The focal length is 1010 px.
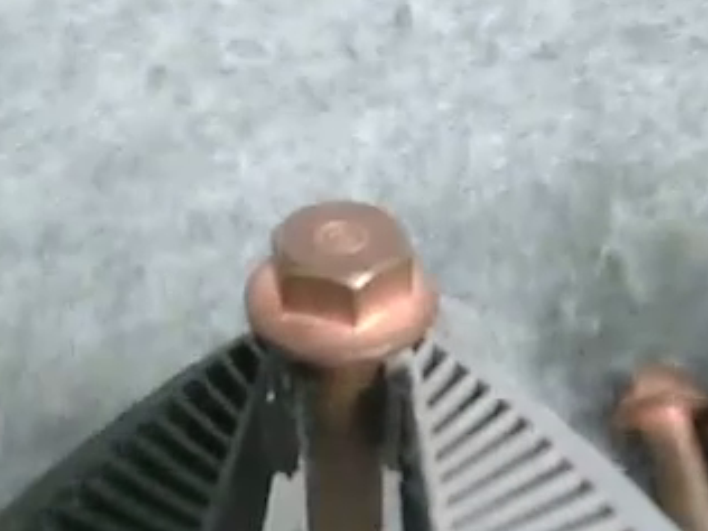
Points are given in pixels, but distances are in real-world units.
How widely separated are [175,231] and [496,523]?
0.16 m

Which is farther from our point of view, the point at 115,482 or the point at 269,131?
the point at 269,131

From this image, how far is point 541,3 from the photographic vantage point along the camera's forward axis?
0.870 feet

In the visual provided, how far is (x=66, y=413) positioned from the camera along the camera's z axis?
207mm

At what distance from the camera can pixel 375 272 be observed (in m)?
0.10

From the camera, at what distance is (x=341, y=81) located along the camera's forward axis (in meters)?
0.26

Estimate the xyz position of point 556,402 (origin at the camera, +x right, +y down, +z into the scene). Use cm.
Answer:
(3.9, 2.6, 19.9)

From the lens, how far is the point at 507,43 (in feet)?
0.84

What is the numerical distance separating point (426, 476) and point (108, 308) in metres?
0.14

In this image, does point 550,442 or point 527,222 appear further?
point 527,222

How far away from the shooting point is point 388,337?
0.337ft

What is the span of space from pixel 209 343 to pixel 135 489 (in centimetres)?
12.0

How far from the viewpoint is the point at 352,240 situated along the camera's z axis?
10.3cm

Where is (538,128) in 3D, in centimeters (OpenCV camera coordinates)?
(4.4, -3.3, 23.9)

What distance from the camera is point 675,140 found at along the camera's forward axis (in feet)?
0.77

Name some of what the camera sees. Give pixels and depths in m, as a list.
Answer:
- copper bolt (343, 388): 0.108 m

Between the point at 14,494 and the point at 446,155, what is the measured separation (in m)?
0.12

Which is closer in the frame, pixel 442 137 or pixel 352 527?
pixel 352 527
